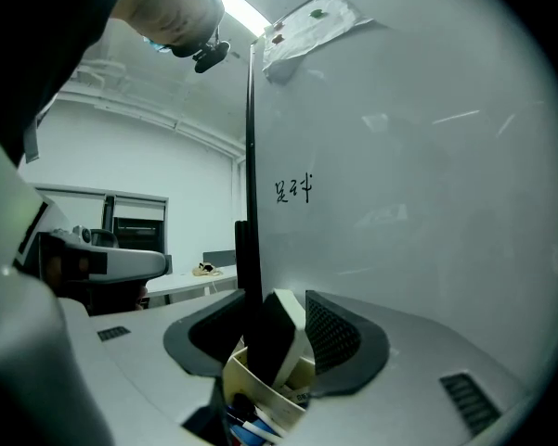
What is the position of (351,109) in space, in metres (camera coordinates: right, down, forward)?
(0.067, -0.104, 0.101)

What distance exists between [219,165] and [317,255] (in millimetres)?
2730

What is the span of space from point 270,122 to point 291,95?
4.5 cm

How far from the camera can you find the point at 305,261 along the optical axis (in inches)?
5.13

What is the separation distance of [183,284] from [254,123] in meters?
1.518

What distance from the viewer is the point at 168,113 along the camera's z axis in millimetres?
1309

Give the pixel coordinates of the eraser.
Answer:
[270, 348]

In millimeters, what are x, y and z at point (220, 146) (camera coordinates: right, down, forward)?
(-1026, -1356, 2209)

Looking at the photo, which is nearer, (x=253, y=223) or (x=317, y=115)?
(x=317, y=115)

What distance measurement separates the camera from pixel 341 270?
10.8 cm

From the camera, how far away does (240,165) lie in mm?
2638

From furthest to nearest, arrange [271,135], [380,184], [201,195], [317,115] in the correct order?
[201,195] > [271,135] > [317,115] > [380,184]

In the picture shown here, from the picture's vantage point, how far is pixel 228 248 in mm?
2272

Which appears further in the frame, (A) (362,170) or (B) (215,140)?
(B) (215,140)

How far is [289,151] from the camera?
148 millimetres

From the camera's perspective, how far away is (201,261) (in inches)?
73.31

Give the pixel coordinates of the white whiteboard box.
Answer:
(255, 392)

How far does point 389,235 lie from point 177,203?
227.8 centimetres

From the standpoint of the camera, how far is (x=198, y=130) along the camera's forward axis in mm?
1805
